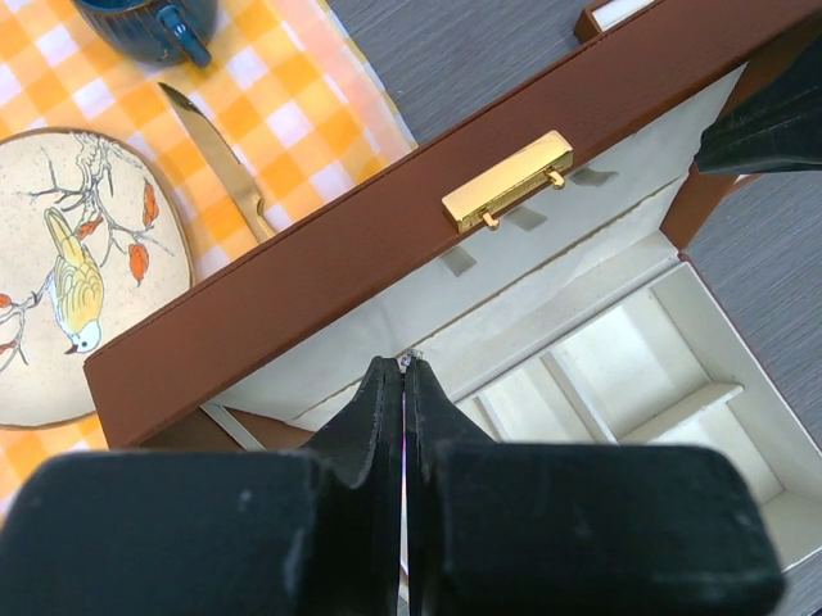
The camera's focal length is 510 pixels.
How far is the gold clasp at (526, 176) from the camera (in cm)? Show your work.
True span ~ 3.2 cm
Edges: (454, 221), (572, 149)
Apparent span = sqrt((572 - 454)**2 + (221 - 149)**2) = 138 px
Distance from the camera = focal length * true span / apparent span = 510 * 3.2 / 138 = 11.8 cm
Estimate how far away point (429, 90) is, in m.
0.356
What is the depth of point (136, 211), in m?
0.343
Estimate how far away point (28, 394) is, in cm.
33.4
